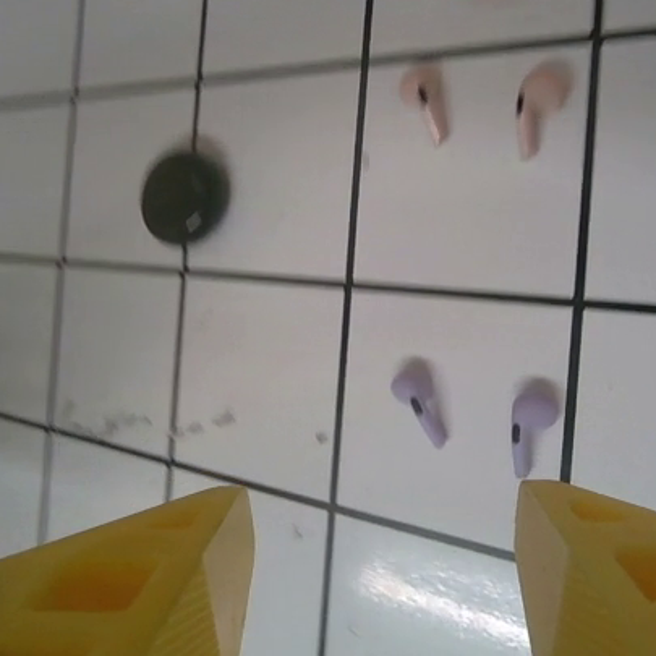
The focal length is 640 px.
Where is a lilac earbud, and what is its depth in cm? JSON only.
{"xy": [413, 386], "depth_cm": 26.2}
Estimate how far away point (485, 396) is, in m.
0.25
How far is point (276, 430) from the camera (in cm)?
30.2
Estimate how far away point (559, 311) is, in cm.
24.2
